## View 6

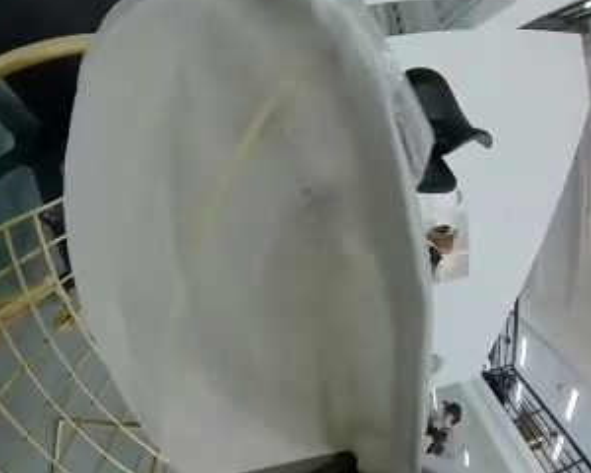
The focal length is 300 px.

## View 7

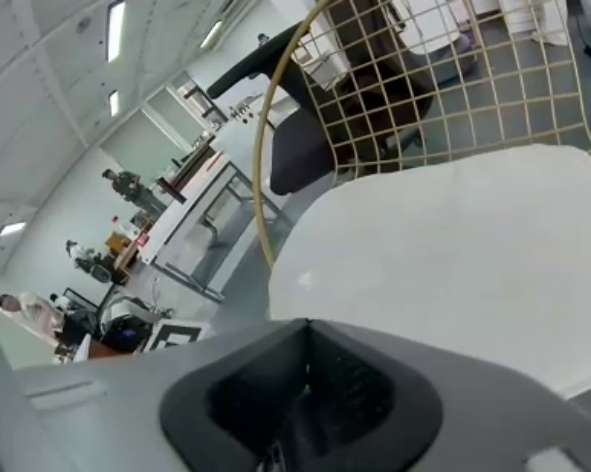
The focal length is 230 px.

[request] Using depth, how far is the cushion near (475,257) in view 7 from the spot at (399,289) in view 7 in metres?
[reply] 0.08 m or so.
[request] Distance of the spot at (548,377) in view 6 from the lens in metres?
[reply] 3.83 m from the camera.
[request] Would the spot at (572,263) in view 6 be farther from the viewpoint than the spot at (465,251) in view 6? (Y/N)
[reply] Y
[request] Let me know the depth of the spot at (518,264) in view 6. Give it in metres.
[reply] I'd estimate 2.67 m.
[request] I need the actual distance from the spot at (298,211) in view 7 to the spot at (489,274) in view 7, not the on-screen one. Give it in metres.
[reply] Best guess: 1.21 m.
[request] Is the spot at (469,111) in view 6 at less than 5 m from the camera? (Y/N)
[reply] Y
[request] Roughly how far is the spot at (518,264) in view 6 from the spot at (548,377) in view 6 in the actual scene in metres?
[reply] Somewhere around 3.39 m.
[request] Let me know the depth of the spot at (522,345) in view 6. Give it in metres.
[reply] It's 4.59 m away.
